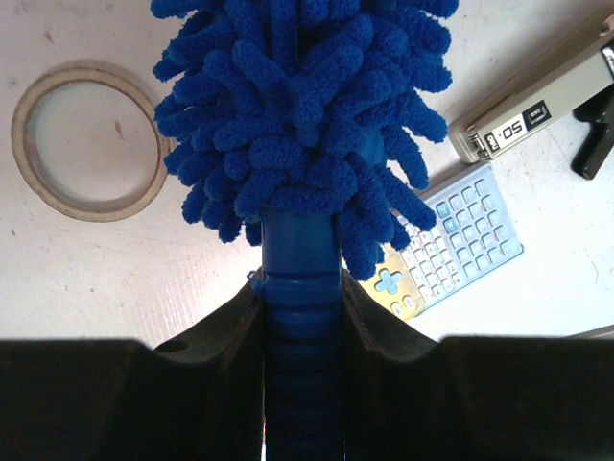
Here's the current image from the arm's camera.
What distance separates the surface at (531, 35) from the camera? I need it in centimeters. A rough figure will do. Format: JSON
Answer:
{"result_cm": 26}
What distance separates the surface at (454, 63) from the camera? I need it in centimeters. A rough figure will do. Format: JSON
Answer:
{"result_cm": 26}
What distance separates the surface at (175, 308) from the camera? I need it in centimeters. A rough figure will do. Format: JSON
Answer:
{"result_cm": 27}
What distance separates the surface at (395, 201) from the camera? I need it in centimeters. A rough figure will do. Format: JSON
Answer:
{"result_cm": 11}
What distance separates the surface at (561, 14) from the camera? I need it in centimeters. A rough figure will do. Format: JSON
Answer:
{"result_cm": 26}
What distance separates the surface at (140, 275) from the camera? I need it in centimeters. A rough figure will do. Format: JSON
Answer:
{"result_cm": 26}
